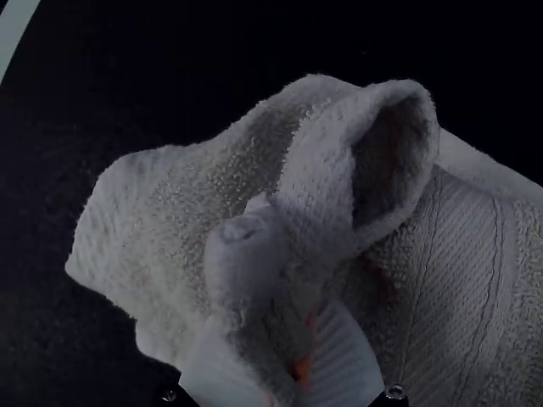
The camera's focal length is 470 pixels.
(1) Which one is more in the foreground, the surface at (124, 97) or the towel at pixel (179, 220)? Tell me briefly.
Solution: That's the towel at pixel (179, 220).
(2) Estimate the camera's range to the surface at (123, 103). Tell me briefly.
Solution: Approximately 243 mm.
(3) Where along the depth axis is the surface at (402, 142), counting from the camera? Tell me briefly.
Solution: 129 mm or so.
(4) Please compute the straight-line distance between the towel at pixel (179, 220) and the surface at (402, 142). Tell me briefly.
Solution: It comes to 73 mm.
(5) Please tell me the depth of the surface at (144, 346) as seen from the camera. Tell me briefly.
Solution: It's 166 mm away.
